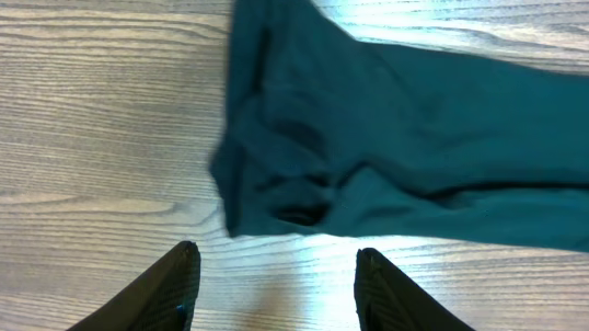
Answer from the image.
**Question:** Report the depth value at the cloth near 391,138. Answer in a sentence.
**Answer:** The camera is separated from the cloth near 391,138 by 27.9 cm.

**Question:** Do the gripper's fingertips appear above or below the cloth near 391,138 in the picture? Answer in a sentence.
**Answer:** The gripper's fingertips appear below the cloth near 391,138 in the picture.

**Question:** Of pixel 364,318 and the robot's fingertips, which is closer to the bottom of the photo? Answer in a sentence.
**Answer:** Pixel 364,318 is nearer the bottom of the photo than the robot's fingertips.

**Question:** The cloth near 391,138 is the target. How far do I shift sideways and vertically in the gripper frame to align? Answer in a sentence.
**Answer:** Aligning the claw with the cloth near 391,138 in the gripper's frame takes 8.8 cm right and 5.4 cm down.

